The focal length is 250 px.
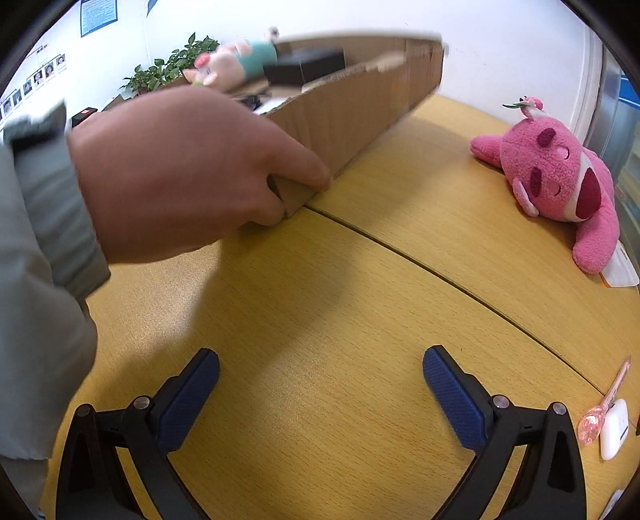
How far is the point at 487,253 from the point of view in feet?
0.52

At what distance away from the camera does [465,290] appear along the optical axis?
0.458ft

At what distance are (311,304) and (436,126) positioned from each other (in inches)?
15.38

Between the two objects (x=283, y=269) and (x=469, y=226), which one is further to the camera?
(x=469, y=226)

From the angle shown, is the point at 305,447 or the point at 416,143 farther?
the point at 416,143

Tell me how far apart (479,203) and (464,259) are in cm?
8.8

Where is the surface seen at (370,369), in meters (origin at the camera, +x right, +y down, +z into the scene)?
(0.025, 0.045, 0.115)

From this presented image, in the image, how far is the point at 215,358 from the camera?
0.352ft

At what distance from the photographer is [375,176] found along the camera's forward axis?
8.41 inches

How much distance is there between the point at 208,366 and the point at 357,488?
0.09 metres

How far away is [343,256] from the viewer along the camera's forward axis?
157 mm

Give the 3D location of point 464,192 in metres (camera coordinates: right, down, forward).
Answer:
(0.144, -0.086, 0.204)

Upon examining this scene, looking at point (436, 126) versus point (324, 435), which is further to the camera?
point (436, 126)

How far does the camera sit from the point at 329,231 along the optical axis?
0.17 metres

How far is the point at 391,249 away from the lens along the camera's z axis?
16.1 cm

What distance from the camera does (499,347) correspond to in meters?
0.12

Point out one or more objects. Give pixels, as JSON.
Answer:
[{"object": "black case", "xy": [305, 63]}, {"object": "potted plant", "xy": [173, 67]}, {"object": "white earbud case", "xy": [614, 429]}, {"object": "pink plush", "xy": [555, 181]}, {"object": "box", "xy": [359, 96]}]

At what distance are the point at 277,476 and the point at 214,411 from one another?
4.5 centimetres
